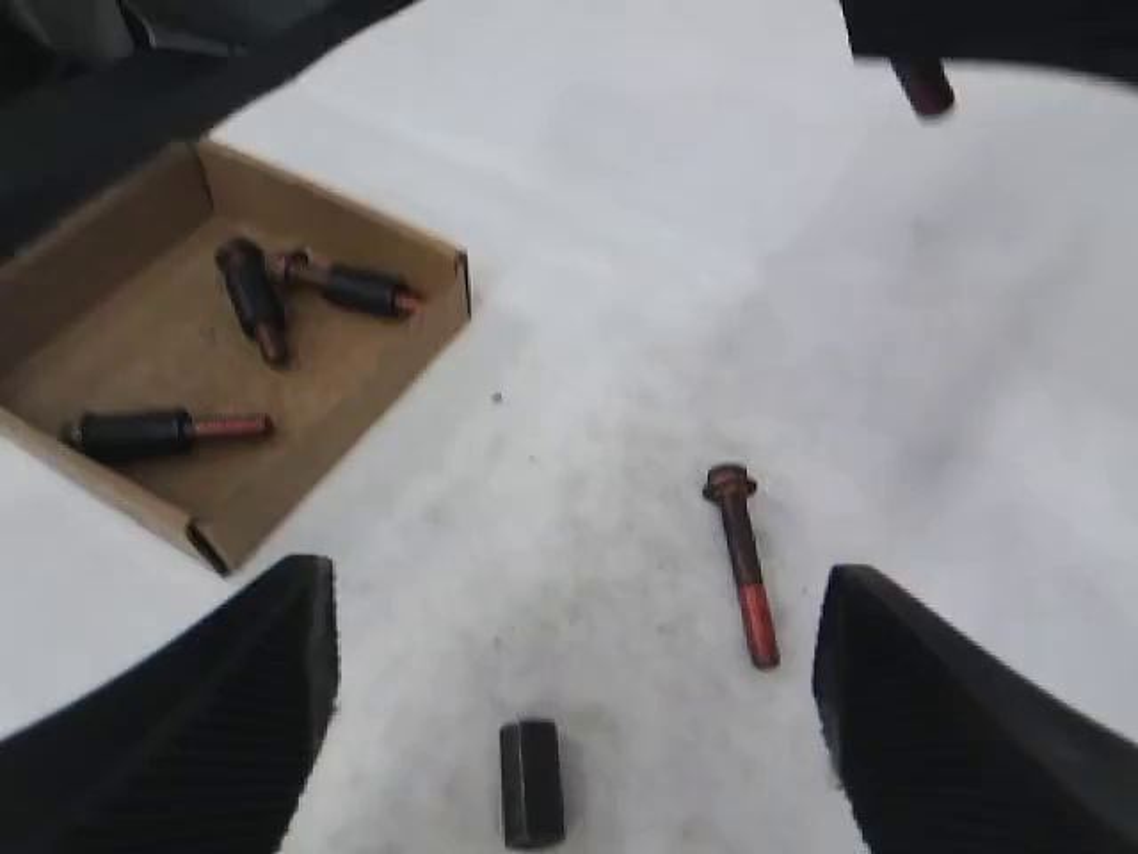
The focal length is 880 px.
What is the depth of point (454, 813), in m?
0.26
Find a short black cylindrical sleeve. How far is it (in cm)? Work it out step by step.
Position in the image: (530, 806)
Opposite edges: (502, 785), (562, 783)
Size in the image = √((562 - 502)² + (785 - 783)²) = 60 px
Physical size ≈ 1.8 cm
Depth = focal length · physical size / size in the image = 880 · 1.8 / 60 = 26.4 cm
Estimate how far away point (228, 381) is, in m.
0.36
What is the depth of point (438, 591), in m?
0.30
